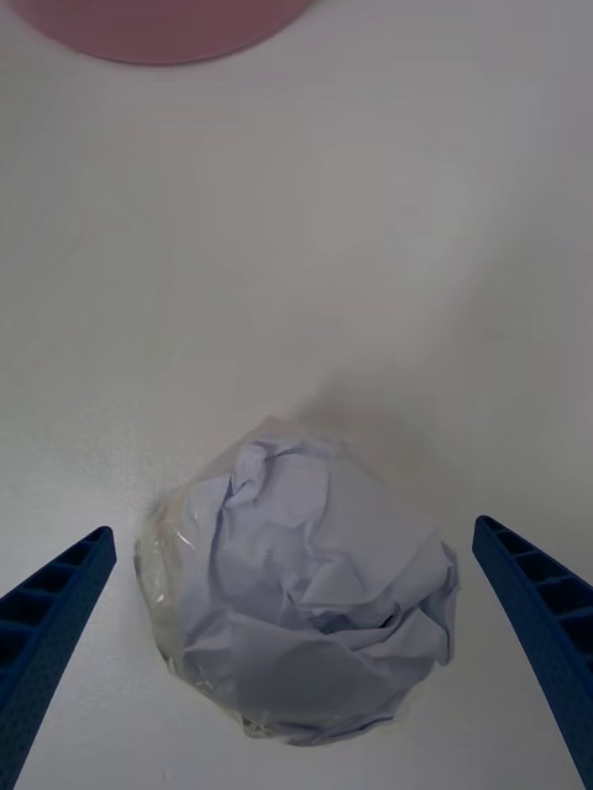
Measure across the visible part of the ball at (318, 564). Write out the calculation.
True span ≈ 5.5 cm
Endpoints: (204, 695), (386, 487)
Apparent span = √((386 - 204)² + (695 - 487)²) = 276 px
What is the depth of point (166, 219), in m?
0.172
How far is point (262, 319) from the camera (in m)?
0.169
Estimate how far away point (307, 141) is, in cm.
17.6
